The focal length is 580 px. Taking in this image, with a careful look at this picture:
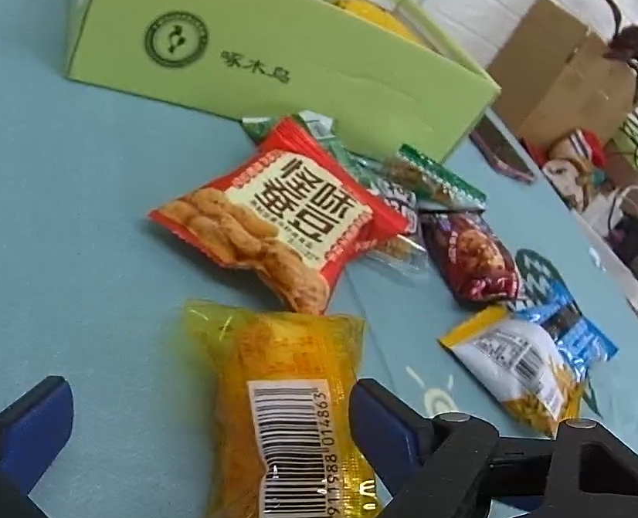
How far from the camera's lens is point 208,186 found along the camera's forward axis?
0.812 feet

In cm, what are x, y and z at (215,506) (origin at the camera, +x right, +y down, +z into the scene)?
(-3.0, 7.8, 16.8)

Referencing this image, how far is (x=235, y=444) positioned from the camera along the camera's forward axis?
0.168 meters

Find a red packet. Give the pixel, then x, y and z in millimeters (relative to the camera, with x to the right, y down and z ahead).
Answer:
[274, 216], at (-20, -19, 255)

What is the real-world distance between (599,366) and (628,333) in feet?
0.361

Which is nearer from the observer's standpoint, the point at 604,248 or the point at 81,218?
the point at 81,218

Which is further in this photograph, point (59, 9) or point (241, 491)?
point (59, 9)

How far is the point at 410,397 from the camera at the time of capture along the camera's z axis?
0.258m

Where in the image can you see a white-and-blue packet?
[524,362]

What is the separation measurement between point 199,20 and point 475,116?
213 mm

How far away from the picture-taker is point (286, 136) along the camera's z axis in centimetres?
28.8

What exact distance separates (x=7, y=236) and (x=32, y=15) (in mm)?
197

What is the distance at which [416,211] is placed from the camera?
32.1cm

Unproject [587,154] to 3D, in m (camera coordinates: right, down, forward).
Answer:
(0.506, -0.189, 0.980)

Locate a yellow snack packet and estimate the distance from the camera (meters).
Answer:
[287, 416], 0.162 meters

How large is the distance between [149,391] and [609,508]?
0.509ft

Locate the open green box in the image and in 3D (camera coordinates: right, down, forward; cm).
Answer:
(282, 30), at (-1.7, -12.7, 30.3)

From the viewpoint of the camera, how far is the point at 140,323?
0.204 meters

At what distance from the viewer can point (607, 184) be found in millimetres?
889

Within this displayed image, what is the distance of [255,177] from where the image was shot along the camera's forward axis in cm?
25.9

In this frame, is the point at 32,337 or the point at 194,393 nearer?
the point at 32,337
